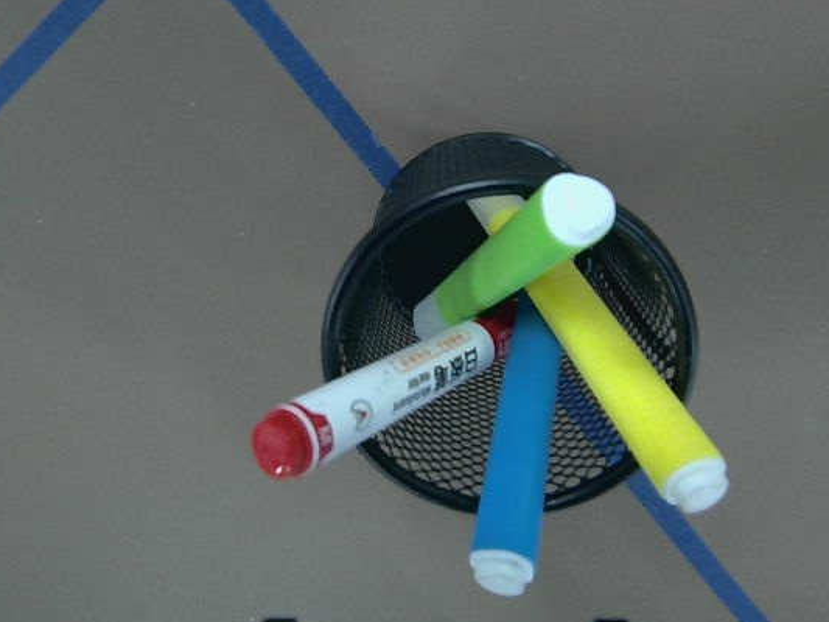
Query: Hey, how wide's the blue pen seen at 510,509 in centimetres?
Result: 1.4 cm
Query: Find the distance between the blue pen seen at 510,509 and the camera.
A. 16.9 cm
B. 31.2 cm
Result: A. 16.9 cm
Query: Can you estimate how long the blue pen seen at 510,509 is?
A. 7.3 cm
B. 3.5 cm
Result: A. 7.3 cm
